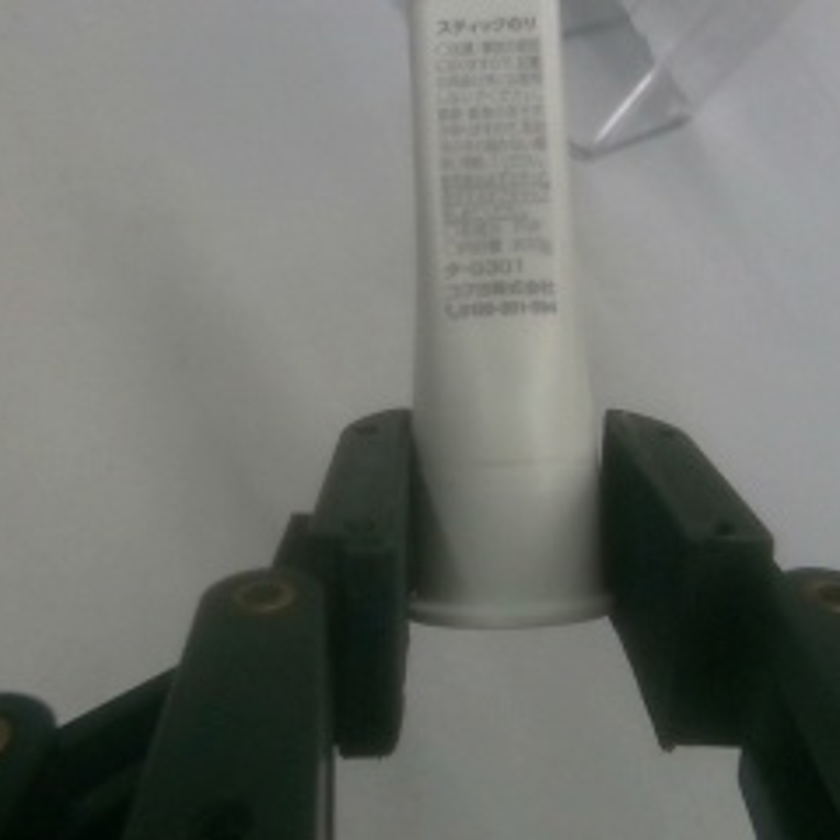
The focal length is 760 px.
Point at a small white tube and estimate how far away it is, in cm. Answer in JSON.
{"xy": [505, 411], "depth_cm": 7.8}
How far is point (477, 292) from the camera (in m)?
0.079
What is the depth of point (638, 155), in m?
0.246
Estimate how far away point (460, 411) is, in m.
0.079
